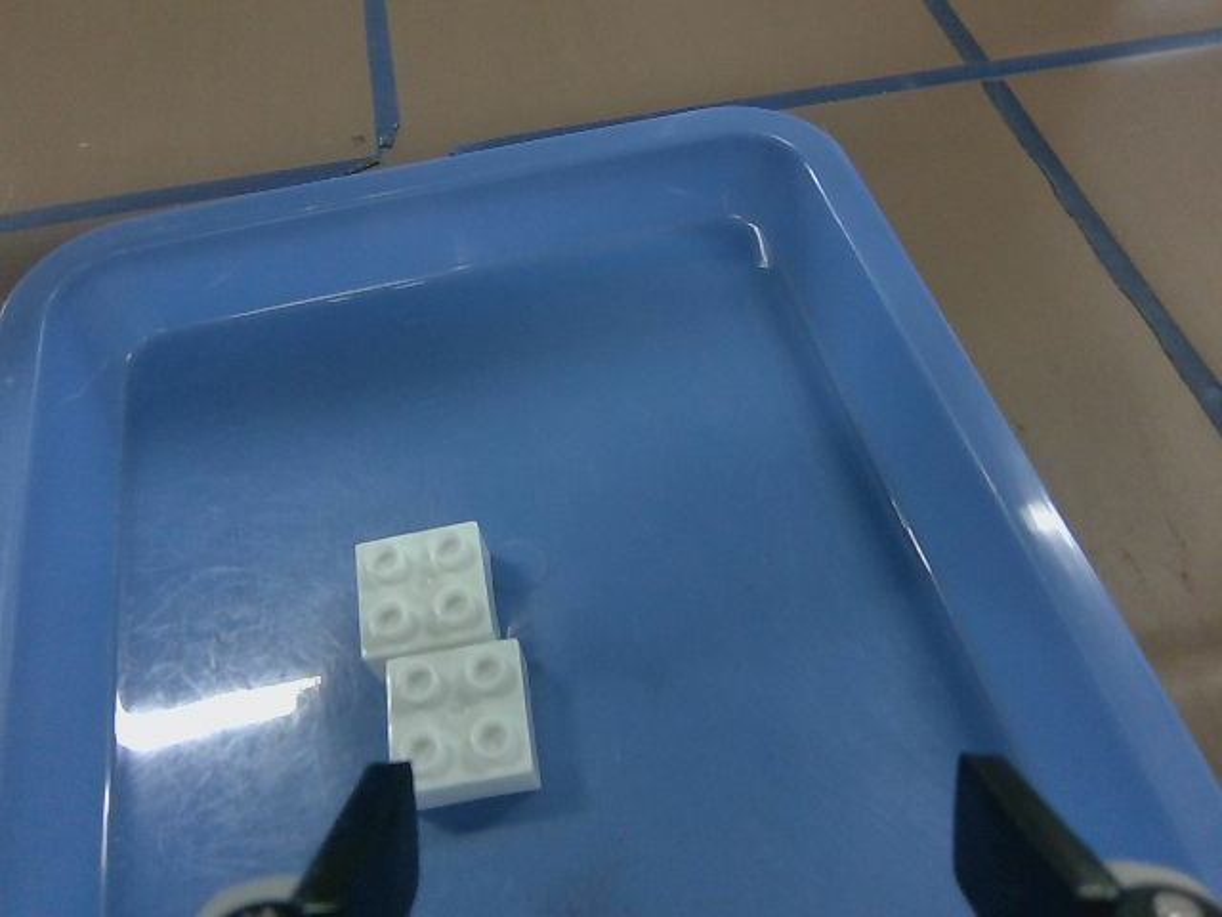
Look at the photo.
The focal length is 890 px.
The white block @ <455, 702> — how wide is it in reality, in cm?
Maybe 3 centimetres.
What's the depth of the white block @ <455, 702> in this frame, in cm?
Roughly 21 centimetres.
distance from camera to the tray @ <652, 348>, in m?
The depth is 0.29 metres.
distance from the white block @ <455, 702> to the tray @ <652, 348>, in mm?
I get 130 millimetres.
